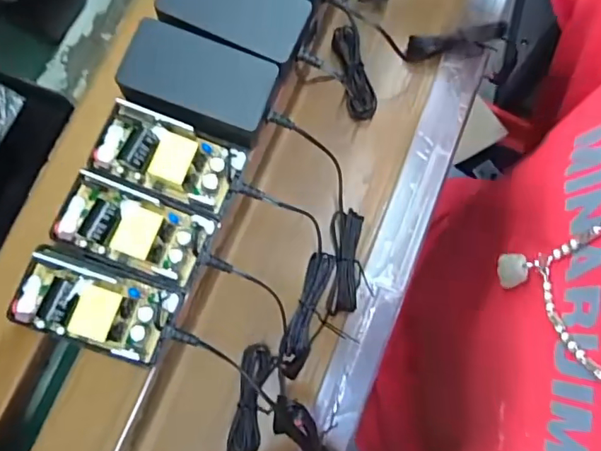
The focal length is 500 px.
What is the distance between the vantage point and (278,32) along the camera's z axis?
32.4 centimetres

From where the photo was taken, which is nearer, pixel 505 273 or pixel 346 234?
pixel 505 273

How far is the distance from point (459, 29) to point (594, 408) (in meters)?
0.288

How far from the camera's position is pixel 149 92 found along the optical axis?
31.1cm

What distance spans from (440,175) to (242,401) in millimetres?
221

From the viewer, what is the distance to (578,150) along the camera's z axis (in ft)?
0.914

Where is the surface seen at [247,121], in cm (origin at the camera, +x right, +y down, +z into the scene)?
(-3.3, -6.5, 31.3)

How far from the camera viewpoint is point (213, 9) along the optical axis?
32.3 centimetres

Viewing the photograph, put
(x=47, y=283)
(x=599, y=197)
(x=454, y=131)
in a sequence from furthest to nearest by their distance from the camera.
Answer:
(x=454, y=131) > (x=47, y=283) > (x=599, y=197)

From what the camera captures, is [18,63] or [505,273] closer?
[505,273]

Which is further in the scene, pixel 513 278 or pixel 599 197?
pixel 513 278

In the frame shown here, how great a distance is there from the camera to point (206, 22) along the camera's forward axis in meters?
0.321

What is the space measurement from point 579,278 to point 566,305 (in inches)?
0.62

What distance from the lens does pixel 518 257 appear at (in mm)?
308

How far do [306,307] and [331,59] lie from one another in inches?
7.93

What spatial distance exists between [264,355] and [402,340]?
0.784 ft

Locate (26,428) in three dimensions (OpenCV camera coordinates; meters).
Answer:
(-0.170, 0.126, 0.311)

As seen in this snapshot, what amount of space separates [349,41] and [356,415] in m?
0.285

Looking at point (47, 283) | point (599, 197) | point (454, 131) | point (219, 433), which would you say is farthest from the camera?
point (454, 131)

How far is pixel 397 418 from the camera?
1.609ft

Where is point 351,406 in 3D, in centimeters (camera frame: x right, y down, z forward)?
(3.5, 12.5, 34.7)

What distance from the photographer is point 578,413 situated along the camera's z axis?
0.765ft

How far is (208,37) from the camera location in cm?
31.9
